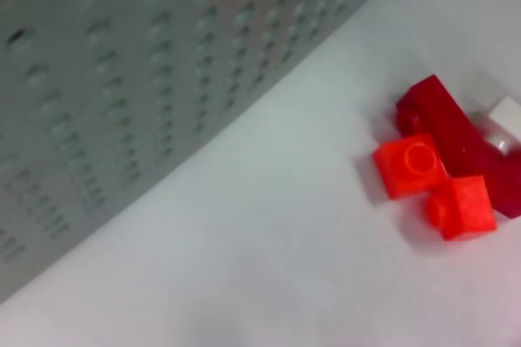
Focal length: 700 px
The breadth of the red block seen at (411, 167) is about 1.7cm.
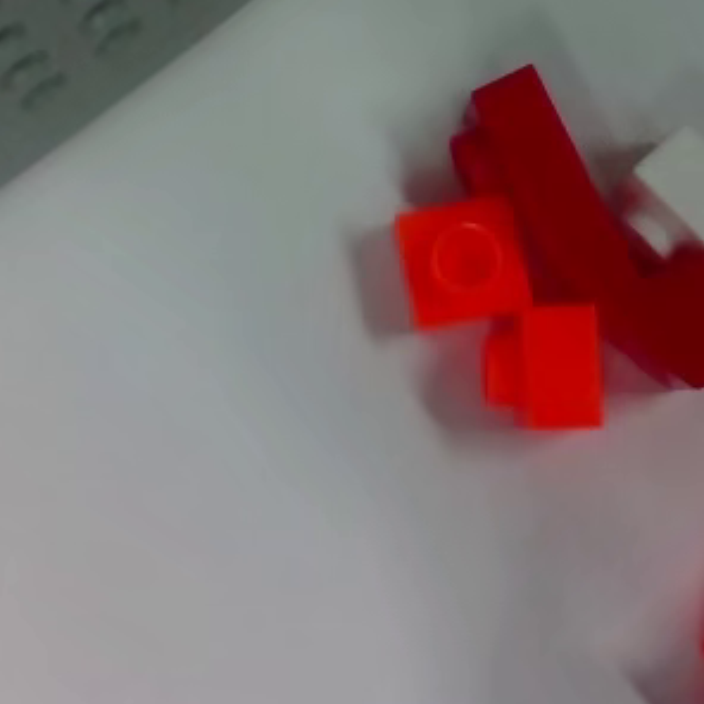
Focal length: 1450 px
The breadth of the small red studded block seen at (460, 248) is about 1.5cm.
